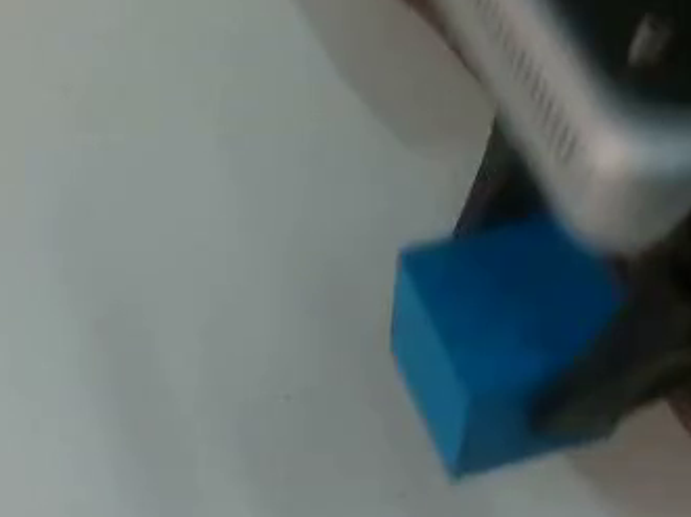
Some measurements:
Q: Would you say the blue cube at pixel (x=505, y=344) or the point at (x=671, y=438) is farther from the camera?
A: the point at (x=671, y=438)
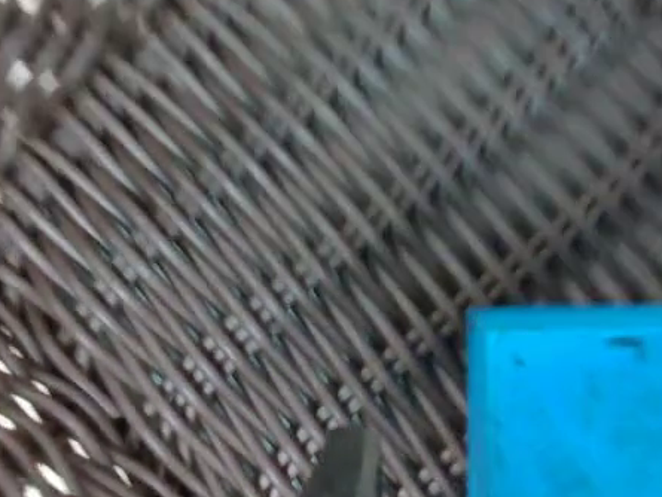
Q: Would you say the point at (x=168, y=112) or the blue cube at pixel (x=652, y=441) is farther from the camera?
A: the point at (x=168, y=112)
